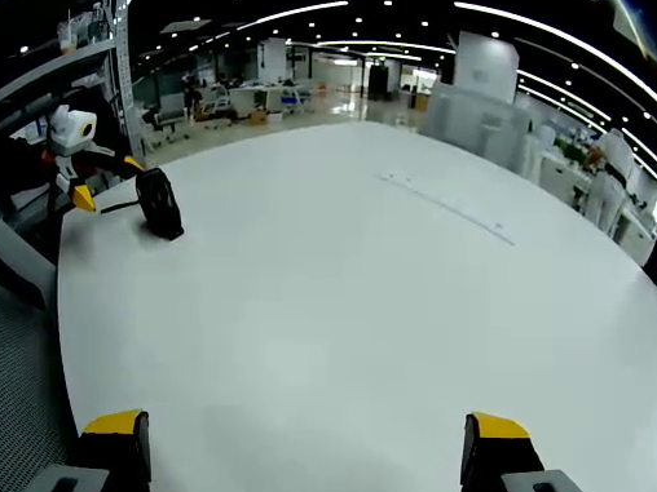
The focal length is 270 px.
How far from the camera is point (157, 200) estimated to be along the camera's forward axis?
0.32 m

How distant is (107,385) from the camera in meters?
0.15

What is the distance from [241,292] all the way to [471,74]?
4.99 m

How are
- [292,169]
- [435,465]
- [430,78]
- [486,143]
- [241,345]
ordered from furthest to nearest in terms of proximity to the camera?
[430,78], [486,143], [292,169], [241,345], [435,465]

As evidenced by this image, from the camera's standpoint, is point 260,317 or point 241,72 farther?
point 241,72

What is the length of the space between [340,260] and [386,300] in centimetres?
7.2

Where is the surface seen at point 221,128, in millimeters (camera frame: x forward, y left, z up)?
(3810, 1621, 1907)

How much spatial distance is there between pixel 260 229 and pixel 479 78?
4850 mm

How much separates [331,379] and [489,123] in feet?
3.75

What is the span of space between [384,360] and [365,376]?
0.074 feet

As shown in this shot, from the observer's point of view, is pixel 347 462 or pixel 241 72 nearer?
pixel 347 462

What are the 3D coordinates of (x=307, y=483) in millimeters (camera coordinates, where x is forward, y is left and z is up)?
(125, 11, -150)

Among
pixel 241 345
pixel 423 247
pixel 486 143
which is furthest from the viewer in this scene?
pixel 486 143

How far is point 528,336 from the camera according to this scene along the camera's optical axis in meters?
0.23

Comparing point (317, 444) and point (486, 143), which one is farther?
point (486, 143)

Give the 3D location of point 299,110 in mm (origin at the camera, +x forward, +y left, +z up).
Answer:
(4582, 485, 2514)

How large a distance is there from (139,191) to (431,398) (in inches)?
17.23

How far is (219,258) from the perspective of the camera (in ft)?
0.97

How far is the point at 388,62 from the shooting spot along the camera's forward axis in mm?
5026

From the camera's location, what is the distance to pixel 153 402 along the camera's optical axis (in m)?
0.15

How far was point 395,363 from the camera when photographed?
0.673 ft

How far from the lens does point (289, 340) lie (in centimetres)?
21.7

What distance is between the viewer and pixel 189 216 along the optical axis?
0.37 m
